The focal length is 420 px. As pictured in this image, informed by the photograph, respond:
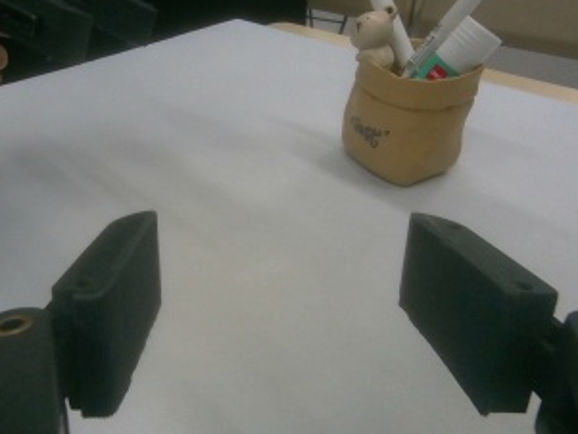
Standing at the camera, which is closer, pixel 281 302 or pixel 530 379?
pixel 530 379

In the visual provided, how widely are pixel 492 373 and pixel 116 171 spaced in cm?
29.5

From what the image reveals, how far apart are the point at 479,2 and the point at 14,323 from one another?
0.948ft

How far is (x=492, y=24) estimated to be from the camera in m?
1.455

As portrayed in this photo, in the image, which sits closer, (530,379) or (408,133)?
(530,379)

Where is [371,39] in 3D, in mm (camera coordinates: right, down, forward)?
(51, -113, 269)

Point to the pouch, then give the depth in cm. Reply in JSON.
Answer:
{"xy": [402, 125], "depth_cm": 27.1}

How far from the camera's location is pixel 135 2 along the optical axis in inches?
9.28

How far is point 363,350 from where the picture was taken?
0.648 ft

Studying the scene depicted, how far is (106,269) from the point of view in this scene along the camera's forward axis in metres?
0.069

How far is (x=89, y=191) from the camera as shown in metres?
0.289

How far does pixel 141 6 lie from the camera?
0.237 meters

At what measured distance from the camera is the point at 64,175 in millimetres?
304

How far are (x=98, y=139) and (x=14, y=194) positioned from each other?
8.9 cm

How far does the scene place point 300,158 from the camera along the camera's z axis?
328 mm

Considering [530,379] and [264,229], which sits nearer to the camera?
[530,379]

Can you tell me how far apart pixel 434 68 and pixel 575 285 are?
143mm

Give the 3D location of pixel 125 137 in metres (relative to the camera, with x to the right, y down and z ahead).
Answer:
(-0.143, -0.070, 0.350)
